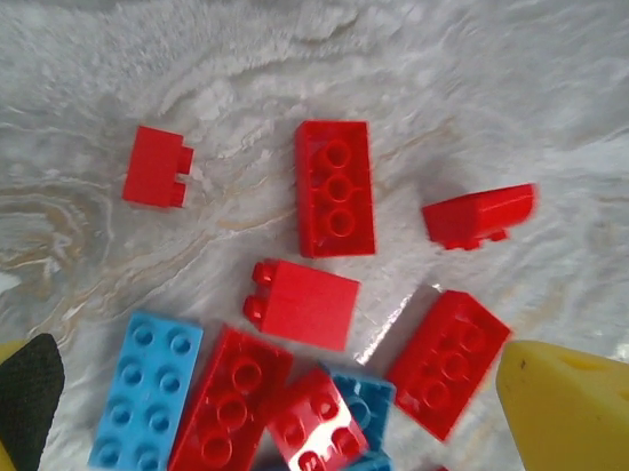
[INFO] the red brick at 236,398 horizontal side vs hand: Left
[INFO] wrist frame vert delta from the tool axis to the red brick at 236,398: 3.5 in down
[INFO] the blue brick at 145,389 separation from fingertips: 4.6 in
